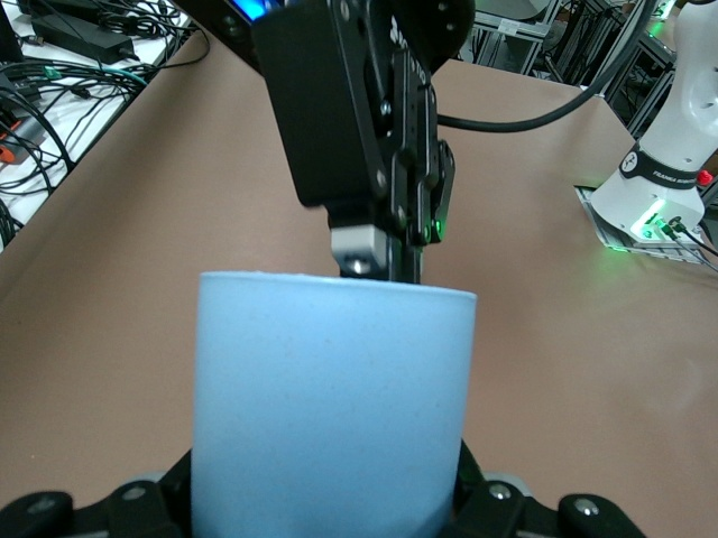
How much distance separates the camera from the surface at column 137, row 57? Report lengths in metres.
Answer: 0.931 metres
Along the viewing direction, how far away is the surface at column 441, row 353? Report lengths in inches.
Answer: 4.0 inches
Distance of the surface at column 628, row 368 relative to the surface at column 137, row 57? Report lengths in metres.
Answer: 1.103 metres
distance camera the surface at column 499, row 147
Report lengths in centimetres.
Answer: 100.5 centimetres
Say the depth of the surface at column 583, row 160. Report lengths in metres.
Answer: 1.037 metres
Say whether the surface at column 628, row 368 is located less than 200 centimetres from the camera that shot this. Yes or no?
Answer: yes
